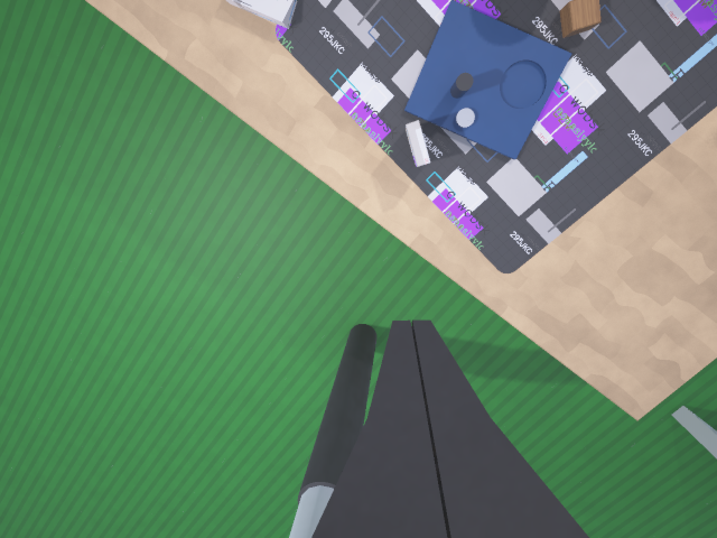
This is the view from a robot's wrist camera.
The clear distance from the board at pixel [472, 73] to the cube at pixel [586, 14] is 1.2 cm.
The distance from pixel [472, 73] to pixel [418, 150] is 12.4 cm.
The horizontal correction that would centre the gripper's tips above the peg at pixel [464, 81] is 14.5 cm.
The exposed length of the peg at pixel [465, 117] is 0.7 cm.
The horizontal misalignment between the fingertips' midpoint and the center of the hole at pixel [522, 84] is 18.8 cm.
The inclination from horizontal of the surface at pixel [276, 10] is 24 deg.
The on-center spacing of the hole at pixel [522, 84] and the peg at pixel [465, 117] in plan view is 7.2 cm.
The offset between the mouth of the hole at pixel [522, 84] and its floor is 0.5 cm.
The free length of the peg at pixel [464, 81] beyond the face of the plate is 5.4 cm.
